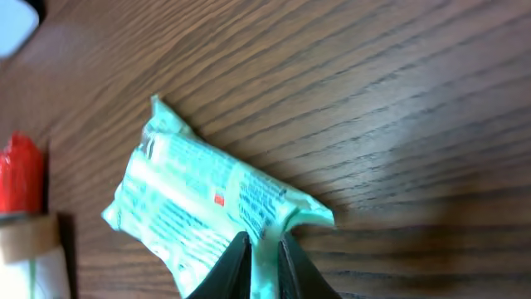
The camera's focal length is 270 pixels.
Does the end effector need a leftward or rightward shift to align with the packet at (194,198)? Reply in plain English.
To reach the packet at (194,198), the hand has to go left.
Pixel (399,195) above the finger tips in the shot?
Yes.
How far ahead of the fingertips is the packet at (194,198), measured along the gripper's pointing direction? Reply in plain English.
Along the tool axis, the packet at (194,198) sits beyond the tool tip by 4.3 cm.
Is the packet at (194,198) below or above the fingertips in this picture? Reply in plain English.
In the picture, the packet at (194,198) is above the fingertips.
